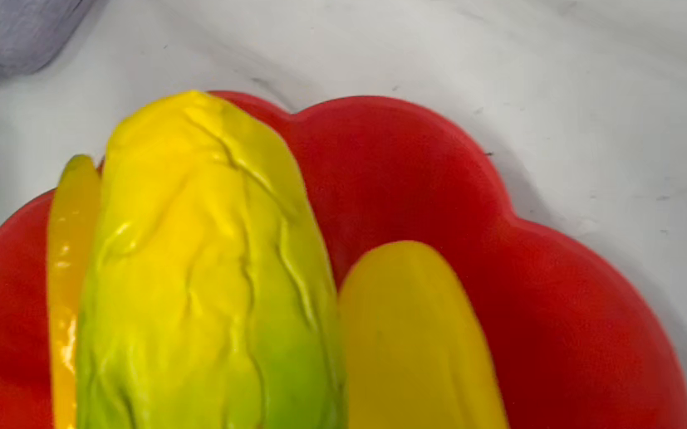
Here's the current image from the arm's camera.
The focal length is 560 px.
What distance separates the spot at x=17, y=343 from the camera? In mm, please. The depth is 209 mm.
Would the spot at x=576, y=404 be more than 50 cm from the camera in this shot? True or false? false
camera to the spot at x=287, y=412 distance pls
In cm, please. I'd say 8 cm.
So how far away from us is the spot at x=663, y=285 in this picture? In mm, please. 255 mm, roughly.
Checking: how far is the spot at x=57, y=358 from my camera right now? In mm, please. Looks like 192 mm.
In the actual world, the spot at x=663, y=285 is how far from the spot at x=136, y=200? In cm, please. I get 23 cm.
